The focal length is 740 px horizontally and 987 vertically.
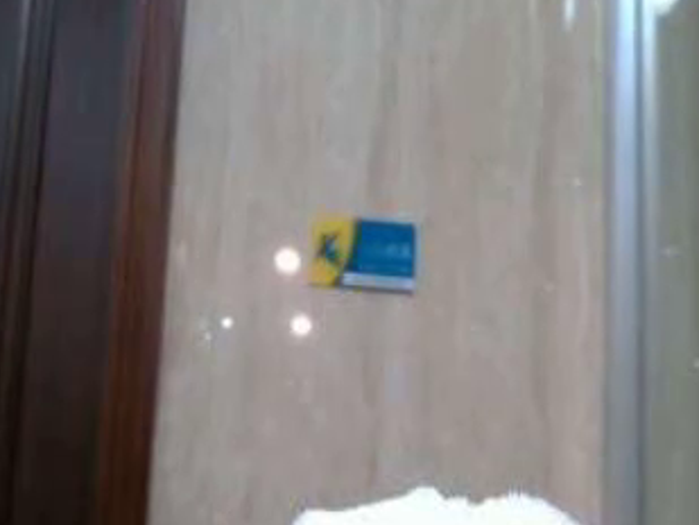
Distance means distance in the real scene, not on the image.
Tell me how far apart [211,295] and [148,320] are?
2.87 inches

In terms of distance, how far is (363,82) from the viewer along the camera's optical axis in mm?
908

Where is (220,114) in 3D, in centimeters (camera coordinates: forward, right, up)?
(89.7, -15.0, 12.9)

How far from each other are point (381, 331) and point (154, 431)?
26.6cm

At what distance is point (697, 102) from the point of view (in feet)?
2.927

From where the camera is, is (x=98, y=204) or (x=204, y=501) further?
(x=98, y=204)

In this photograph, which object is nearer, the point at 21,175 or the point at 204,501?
the point at 204,501

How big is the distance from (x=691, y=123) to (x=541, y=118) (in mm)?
181

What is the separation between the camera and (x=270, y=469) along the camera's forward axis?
819mm

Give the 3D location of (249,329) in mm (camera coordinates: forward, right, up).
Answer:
(851, -113, -58)

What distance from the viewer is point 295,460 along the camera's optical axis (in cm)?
82.2

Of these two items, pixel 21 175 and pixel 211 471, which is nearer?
pixel 211 471

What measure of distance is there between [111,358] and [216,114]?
9.65 inches

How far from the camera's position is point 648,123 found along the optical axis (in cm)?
87.4

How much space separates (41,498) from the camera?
2.935 feet

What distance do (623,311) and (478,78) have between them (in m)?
0.275

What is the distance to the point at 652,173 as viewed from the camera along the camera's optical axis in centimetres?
86.0

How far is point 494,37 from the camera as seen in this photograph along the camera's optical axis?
0.921 m

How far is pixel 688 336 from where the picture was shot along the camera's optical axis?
2.751 ft

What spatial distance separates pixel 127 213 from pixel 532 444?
50.0 cm

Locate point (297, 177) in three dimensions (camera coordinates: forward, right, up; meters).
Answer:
(0.888, -0.060, 0.074)
